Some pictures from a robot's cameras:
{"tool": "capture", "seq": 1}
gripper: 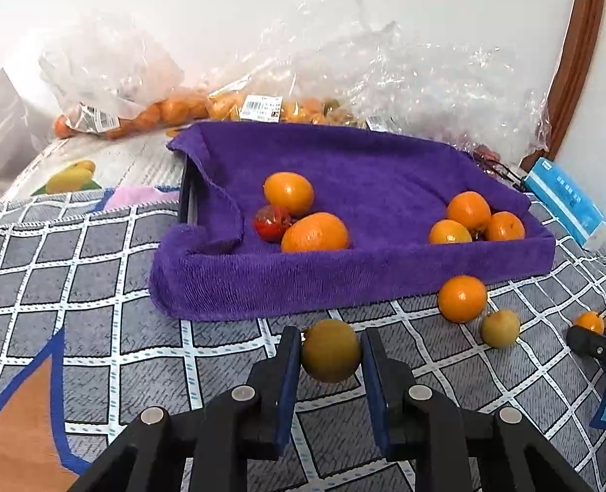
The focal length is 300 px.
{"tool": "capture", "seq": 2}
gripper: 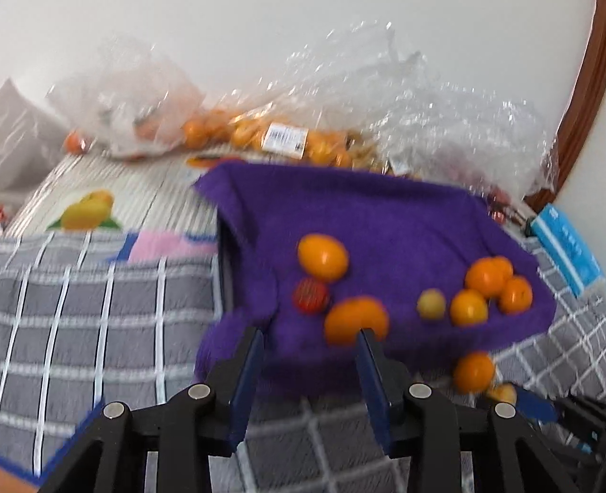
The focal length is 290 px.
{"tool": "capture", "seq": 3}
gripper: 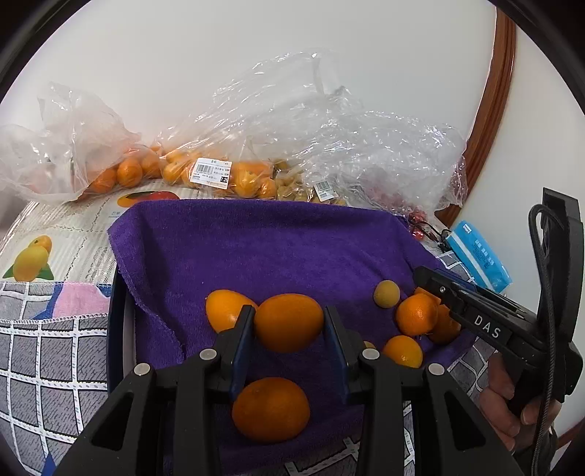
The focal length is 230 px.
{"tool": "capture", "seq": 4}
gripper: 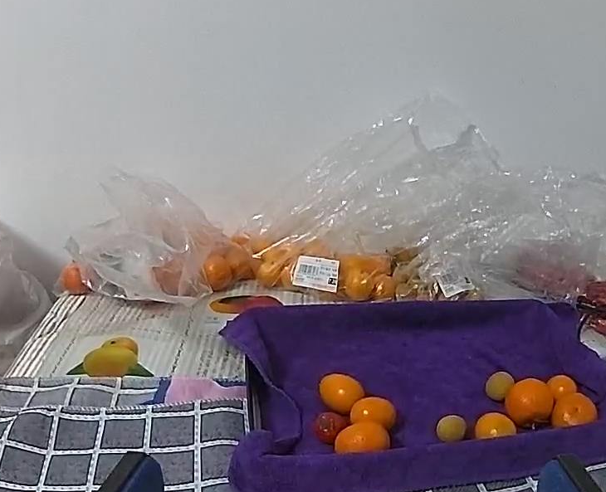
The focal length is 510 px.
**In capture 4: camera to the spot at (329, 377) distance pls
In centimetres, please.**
41.3 cm

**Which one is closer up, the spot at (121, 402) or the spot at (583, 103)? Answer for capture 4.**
the spot at (121, 402)

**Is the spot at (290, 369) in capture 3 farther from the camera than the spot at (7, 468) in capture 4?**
no

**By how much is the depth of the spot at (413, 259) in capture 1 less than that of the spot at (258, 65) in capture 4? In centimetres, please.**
43.8 cm

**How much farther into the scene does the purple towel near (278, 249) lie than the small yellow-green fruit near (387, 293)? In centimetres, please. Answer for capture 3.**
3.0 cm

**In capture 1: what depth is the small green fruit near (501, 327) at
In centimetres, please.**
15.4 cm

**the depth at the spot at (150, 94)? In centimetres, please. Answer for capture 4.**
61.9 cm

